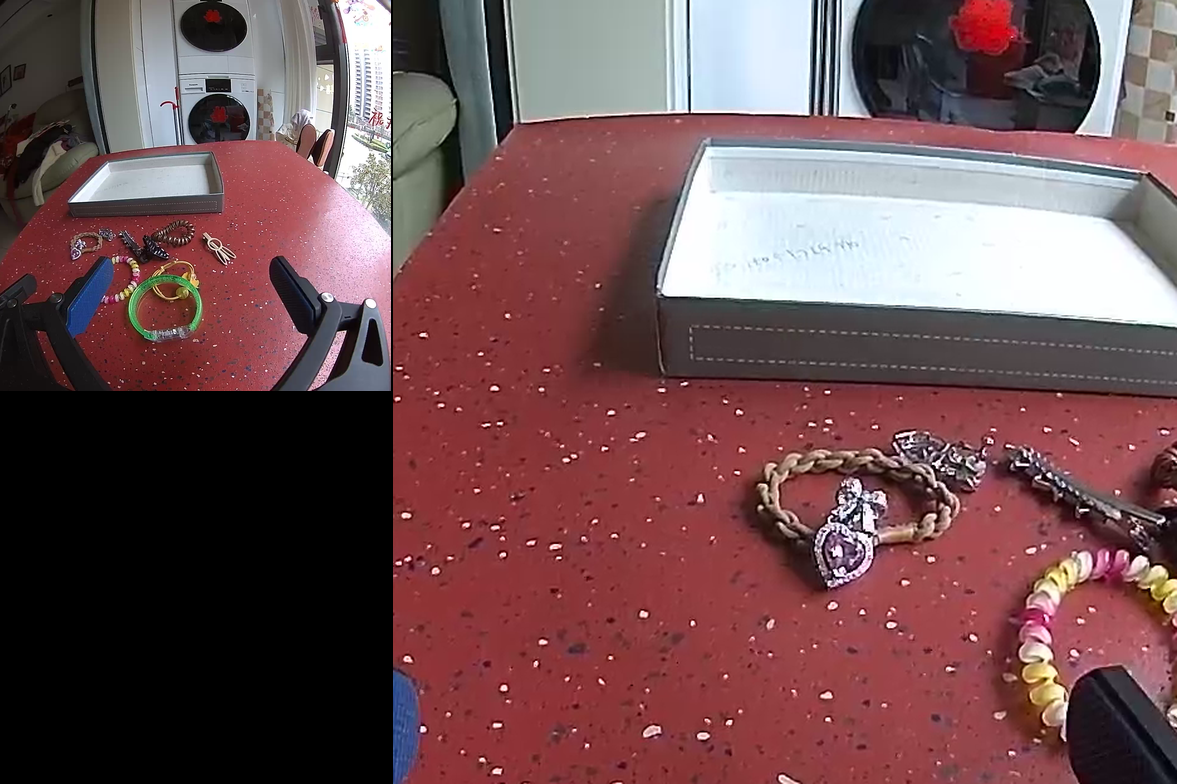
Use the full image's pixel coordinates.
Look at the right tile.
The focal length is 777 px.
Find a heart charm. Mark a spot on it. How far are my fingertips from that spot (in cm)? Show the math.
Where the fingertips would meet: pixel (735, 647), depth ≈ 13.1 cm
Heart charm: pixel (854, 512), depth ≈ 22.8 cm
Ahead = object depth − fingertip depth = 22.8 − 13.1 = 9.7 cm
Right of the fingertips ≈ 3.5 cm
Down from the fingertips ≈ -1.5 cm
Straight-line distance = √(ahead² + right² + down²) = √(9.7² + 3.5² + (-1.5)²) = 10.4 cm
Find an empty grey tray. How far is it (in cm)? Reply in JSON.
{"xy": [980, 348], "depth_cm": 28.8}
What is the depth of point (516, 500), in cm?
25.5
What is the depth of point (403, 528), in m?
0.244
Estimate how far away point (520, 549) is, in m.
0.237
